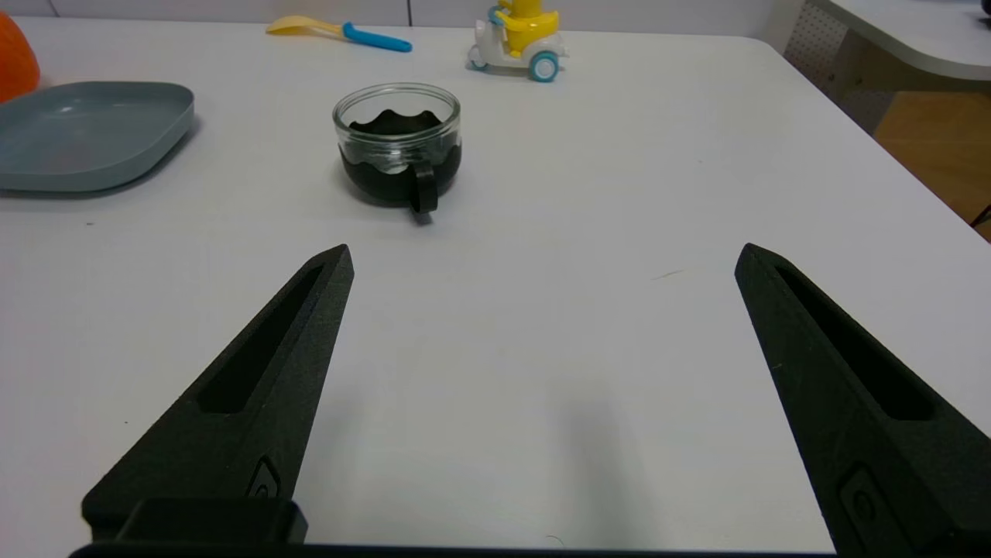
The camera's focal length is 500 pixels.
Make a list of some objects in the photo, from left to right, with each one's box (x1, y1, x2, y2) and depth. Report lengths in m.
- gray plastic tray: [0, 82, 194, 192], 0.363 m
- yellow and blue spoon: [266, 16, 413, 52], 0.540 m
- glass cup: [333, 83, 461, 213], 0.280 m
- yellow and white toy vehicle: [468, 0, 568, 82], 0.442 m

